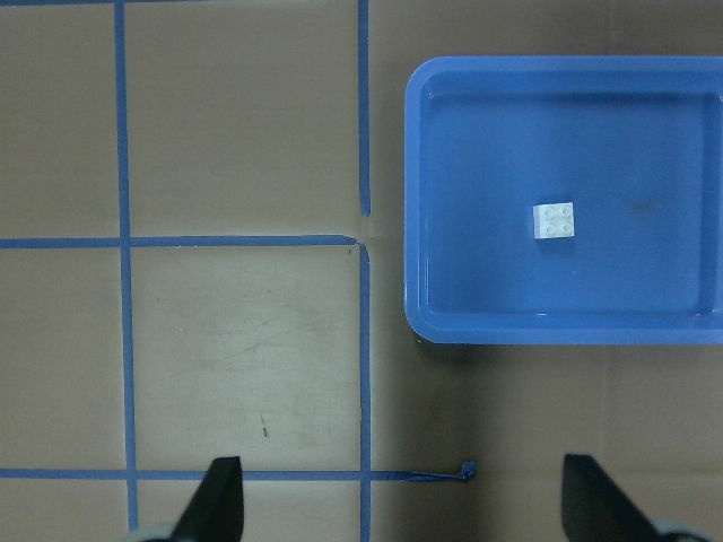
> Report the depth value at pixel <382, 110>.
Approx. 0.515 m
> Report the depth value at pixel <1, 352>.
Approx. 0.540 m
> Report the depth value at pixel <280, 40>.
Approx. 0.514 m
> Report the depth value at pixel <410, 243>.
Approx. 0.490 m
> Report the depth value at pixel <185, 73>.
Approx. 0.518 m
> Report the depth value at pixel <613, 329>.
Approx. 0.484 m
